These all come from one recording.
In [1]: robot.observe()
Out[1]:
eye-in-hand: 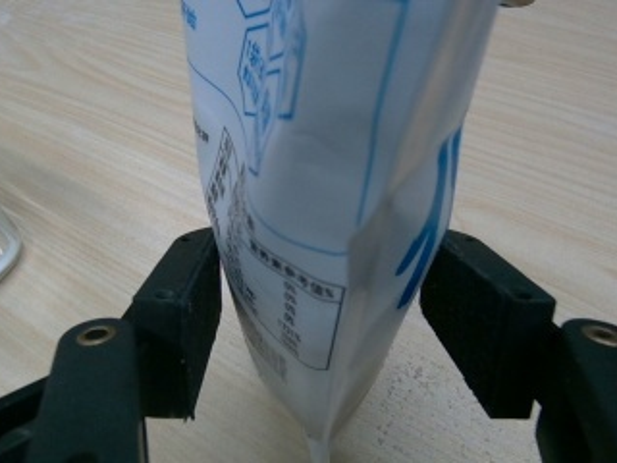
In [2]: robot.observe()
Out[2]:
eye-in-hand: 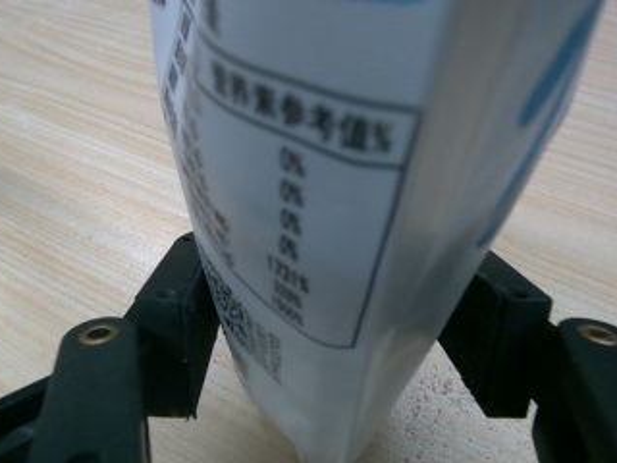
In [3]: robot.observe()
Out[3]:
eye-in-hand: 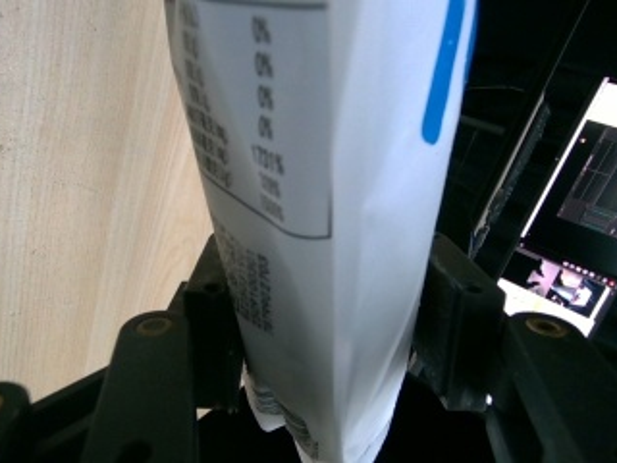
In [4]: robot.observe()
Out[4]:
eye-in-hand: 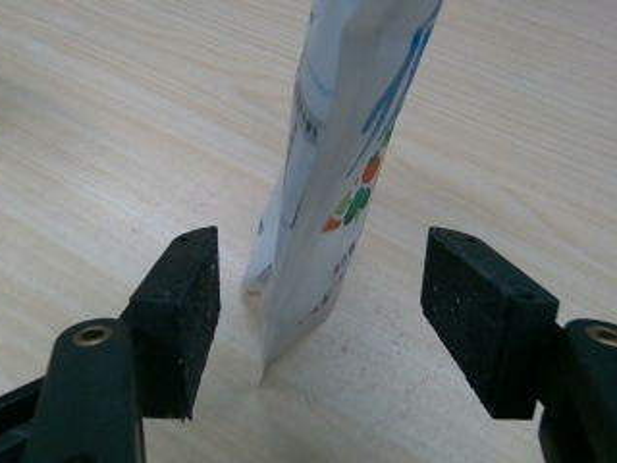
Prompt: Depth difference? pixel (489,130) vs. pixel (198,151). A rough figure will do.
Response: approximately 0.05m

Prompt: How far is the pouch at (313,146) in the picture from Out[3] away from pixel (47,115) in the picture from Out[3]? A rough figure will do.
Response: approximately 0.17m

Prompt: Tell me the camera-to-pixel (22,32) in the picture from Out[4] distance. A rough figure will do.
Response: approximately 0.25m

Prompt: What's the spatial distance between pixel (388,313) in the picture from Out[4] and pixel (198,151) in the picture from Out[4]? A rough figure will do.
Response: approximately 0.12m

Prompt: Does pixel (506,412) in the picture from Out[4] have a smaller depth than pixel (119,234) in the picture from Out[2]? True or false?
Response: true

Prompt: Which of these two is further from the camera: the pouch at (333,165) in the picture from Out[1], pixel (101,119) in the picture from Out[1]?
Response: pixel (101,119) in the picture from Out[1]

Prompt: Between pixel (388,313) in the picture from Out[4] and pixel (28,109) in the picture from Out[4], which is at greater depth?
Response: pixel (28,109) in the picture from Out[4]

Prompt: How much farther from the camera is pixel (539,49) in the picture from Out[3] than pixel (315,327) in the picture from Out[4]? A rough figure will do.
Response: 1.33m

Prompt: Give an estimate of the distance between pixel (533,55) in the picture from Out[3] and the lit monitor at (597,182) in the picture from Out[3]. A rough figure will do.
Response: approximately 0.50m

